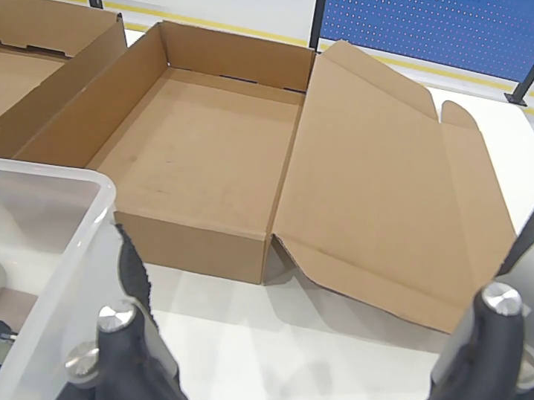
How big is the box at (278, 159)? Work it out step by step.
Actual size ≈ 48.4 cm
Opposite edges: (62, 109), (508, 213)
Apparent size = √((508 - 62)² + (213 - 109)²) = 458 px
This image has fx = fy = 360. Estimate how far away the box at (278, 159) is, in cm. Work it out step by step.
Distance from the camera = focal length × actual size / apparent size = 360 × 48.4 / 458 = 38.0 cm
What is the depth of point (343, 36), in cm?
231.8
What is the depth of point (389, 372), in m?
0.276
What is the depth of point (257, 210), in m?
0.359
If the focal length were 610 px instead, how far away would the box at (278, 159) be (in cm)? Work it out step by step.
Distance from the camera = focal length × actual size / apparent size = 610 × 48.4 / 458 = 64.5 cm
